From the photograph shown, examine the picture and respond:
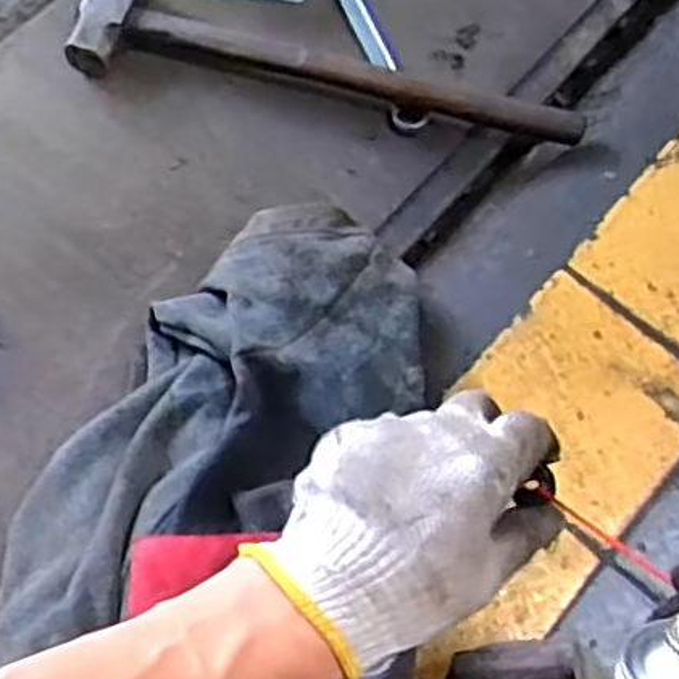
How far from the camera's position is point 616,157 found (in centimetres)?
74.7

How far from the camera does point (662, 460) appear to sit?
0.66 m

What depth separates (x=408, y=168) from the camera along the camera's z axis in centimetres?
77.5

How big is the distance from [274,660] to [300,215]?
385 millimetres

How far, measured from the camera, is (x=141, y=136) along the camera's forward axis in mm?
786

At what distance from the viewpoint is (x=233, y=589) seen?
1.326 ft

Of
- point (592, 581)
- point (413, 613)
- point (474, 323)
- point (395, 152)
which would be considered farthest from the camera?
point (395, 152)

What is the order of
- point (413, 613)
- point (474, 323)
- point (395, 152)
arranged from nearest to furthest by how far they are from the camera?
point (413, 613)
point (474, 323)
point (395, 152)

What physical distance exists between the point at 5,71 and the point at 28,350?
0.839ft

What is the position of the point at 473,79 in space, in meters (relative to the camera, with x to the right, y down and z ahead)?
(0.112, -0.216, 0.799)

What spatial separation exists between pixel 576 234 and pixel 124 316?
0.34 meters

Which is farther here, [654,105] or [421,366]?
[654,105]

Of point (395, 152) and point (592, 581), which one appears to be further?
point (395, 152)

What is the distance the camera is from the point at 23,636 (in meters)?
0.58

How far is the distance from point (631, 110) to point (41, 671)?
62.2 cm

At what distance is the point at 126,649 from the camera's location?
0.37m

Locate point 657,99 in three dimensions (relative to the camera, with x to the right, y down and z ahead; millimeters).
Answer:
(254, -192, 768)

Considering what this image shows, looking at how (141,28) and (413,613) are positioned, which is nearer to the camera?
(413,613)

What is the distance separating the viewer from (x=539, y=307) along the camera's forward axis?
0.71 m

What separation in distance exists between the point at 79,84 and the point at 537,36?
390 mm

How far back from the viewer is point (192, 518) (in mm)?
595

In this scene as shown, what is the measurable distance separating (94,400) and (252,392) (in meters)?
0.13

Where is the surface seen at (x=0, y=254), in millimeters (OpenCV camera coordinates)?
(-260, -66, 738)
